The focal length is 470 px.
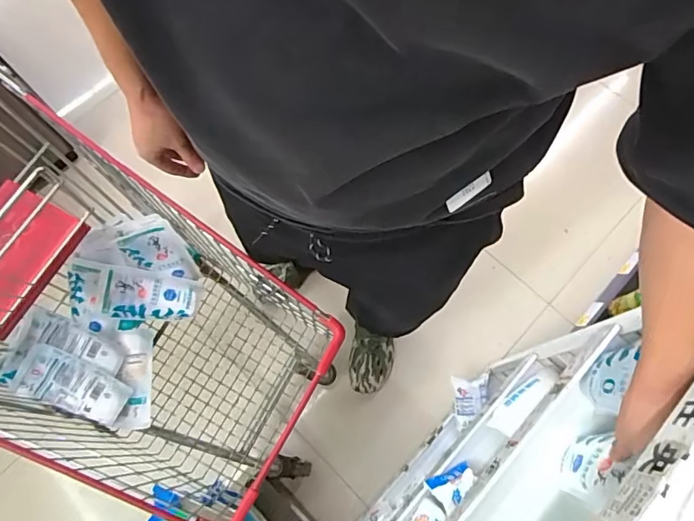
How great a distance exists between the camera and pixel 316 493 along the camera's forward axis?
1.27 metres

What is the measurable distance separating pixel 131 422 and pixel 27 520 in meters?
0.75

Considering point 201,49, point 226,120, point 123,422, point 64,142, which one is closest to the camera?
point 201,49

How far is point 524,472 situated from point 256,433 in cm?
50.9

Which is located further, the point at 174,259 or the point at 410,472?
the point at 410,472

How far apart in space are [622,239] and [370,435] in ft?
3.11

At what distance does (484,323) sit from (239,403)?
795 millimetres

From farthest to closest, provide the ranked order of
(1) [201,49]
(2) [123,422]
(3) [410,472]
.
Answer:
(3) [410,472] > (2) [123,422] > (1) [201,49]

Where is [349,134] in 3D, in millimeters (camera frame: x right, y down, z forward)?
(1, -82, 309)

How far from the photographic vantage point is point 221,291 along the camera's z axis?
1.04 metres

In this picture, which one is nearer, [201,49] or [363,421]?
[201,49]

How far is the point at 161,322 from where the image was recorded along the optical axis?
101.4 centimetres

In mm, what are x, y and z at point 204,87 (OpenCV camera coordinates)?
(-90, -109, 297)

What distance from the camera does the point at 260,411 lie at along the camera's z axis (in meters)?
0.96

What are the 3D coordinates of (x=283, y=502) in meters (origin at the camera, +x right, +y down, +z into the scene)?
(-0.158, 0.598, 1.180)

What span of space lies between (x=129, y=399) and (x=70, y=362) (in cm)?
13.1

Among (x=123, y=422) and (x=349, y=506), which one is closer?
(x=123, y=422)

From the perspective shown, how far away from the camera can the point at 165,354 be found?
39.24 inches

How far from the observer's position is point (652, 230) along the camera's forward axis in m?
0.42

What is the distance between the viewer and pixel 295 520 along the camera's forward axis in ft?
3.81

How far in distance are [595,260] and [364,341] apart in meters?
0.75

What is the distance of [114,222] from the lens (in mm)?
906

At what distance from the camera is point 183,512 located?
784mm
